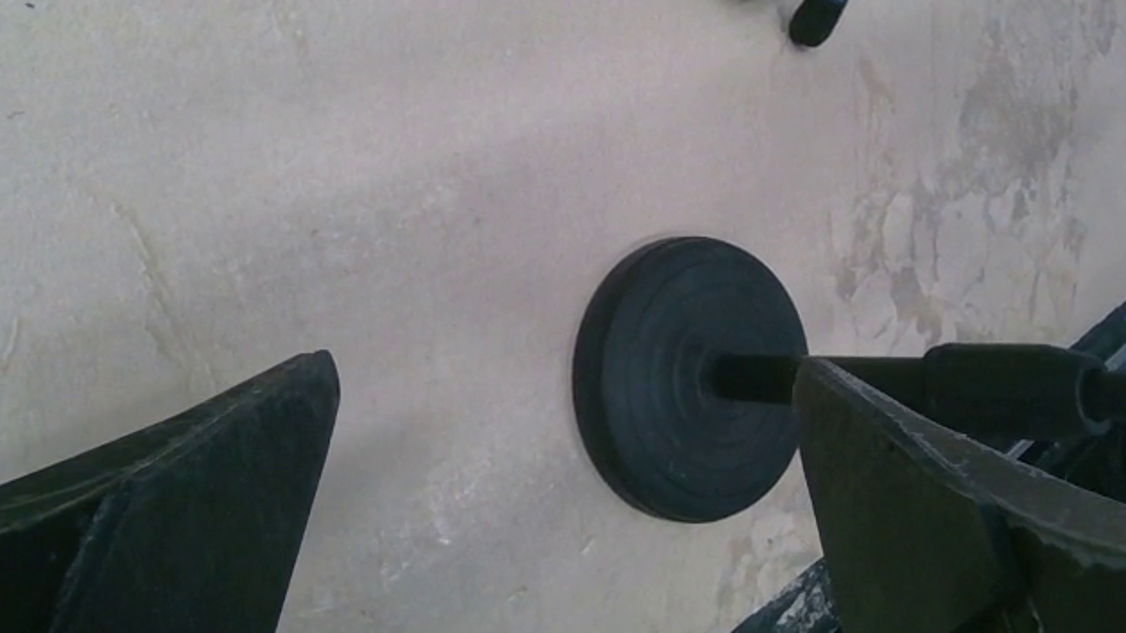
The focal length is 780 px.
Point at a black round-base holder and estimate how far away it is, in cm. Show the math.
Position in the image: (689, 450)
Edges: (672, 519), (702, 239)
Apparent span = √((702 - 672)² + (519 - 239)²) = 282 px
Physical span ≈ 10.5 cm
Distance from the camera = focal length × physical span / apparent span = 780 × 10.5 / 282 = 29.0 cm
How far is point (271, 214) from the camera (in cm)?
22.8
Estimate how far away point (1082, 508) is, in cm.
7.7
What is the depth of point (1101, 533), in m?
0.07
